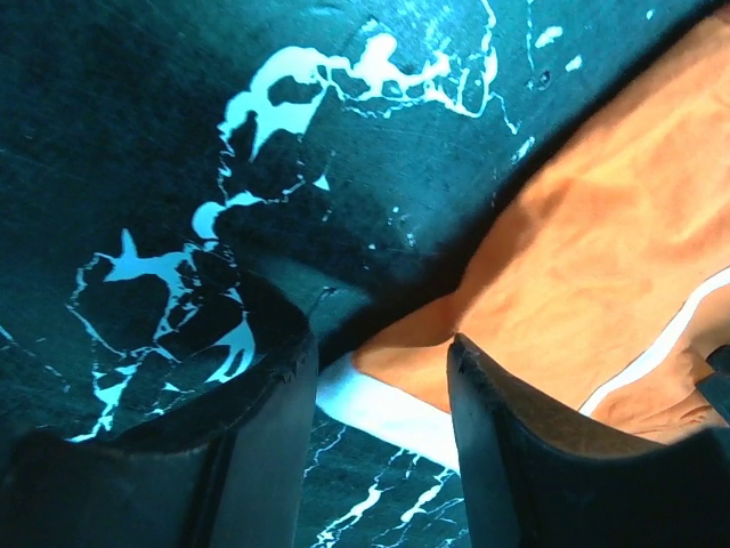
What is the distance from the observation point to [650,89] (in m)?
0.129

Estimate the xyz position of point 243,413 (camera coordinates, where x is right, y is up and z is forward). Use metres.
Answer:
(-0.020, -0.023, 0.082)

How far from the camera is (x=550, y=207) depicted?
0.140m

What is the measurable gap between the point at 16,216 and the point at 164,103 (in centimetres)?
3.9

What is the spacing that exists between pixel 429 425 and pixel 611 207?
9.3 centimetres

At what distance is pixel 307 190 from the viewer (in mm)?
121

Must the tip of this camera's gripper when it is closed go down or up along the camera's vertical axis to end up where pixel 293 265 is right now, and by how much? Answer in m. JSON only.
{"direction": "up", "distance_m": 0.021}

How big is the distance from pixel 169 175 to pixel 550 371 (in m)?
0.148

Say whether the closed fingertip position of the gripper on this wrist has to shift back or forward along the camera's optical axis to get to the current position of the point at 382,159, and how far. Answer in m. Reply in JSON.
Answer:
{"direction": "back", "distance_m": 0.026}

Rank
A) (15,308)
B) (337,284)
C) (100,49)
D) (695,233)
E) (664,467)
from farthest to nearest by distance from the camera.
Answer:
(695,233) → (337,284) → (15,308) → (100,49) → (664,467)

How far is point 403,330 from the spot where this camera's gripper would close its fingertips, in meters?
0.009

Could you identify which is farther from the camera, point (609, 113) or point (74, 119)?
point (609, 113)

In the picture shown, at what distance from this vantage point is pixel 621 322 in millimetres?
179

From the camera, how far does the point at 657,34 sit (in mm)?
126

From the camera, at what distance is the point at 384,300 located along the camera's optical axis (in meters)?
0.151

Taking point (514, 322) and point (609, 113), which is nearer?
point (609, 113)

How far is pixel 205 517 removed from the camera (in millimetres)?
61

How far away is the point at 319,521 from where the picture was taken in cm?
21.7

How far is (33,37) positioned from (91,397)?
0.092 metres

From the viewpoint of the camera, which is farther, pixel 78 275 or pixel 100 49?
pixel 78 275

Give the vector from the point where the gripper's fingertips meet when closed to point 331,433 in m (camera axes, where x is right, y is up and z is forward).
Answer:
(-0.017, -0.039, 0.032)

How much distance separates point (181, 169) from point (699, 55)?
0.442 ft

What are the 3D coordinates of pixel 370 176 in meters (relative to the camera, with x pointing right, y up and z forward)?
(0.001, 0.024, 0.124)

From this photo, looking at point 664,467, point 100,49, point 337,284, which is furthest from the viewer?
point 337,284

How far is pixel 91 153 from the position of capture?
0.102 metres

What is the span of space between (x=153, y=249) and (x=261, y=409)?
5.4 cm

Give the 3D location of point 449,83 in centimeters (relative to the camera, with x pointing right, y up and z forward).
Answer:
(2.0, 4.5, 11.7)
